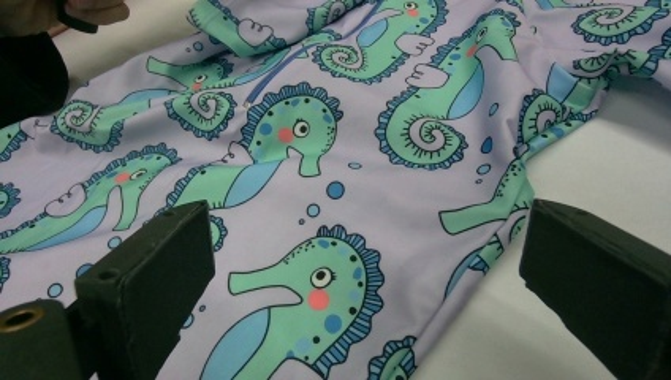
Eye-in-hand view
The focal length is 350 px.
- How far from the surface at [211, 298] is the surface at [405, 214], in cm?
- 8.6cm
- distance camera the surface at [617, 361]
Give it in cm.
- 6.4cm
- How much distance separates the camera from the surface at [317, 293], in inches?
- 5.2in
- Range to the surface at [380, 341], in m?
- 0.115m
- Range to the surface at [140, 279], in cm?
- 6.3cm
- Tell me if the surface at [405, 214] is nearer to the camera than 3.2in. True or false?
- False
